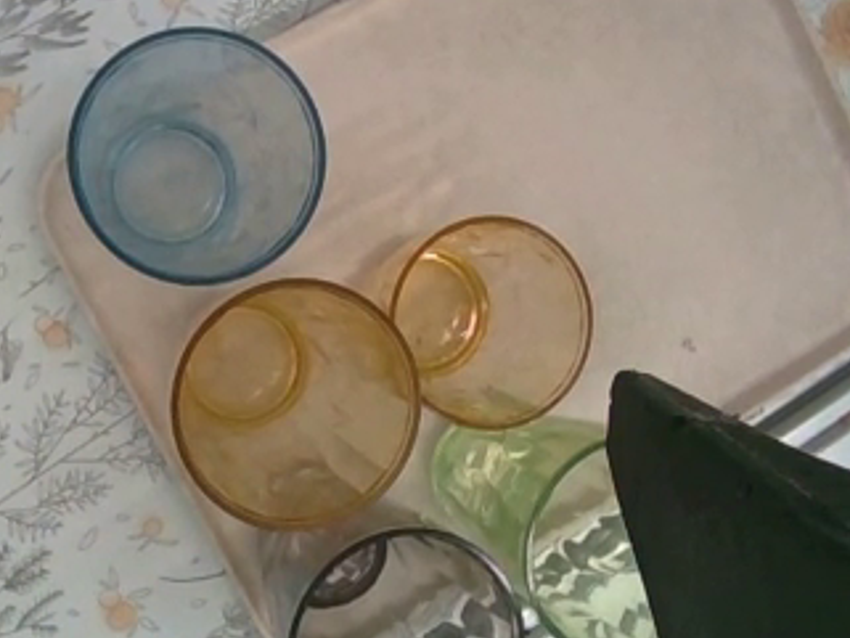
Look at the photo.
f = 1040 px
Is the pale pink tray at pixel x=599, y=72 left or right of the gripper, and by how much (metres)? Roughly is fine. right by 0.15m
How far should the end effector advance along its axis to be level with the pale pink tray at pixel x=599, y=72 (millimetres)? about 317mm
